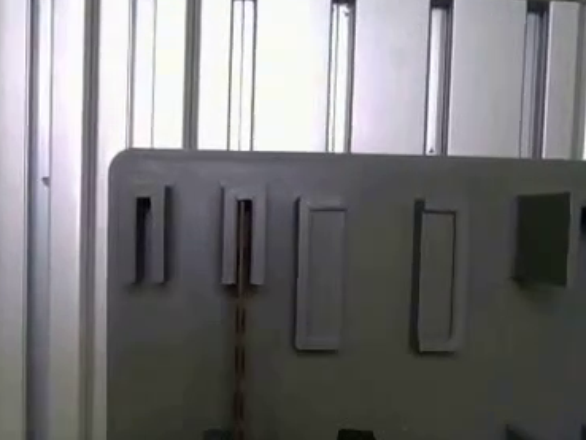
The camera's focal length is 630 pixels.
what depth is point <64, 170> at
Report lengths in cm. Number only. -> 24.2
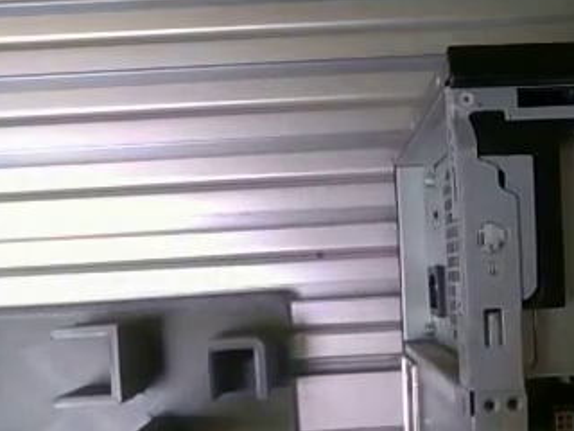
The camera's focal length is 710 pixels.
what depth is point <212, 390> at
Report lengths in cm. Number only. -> 33.5
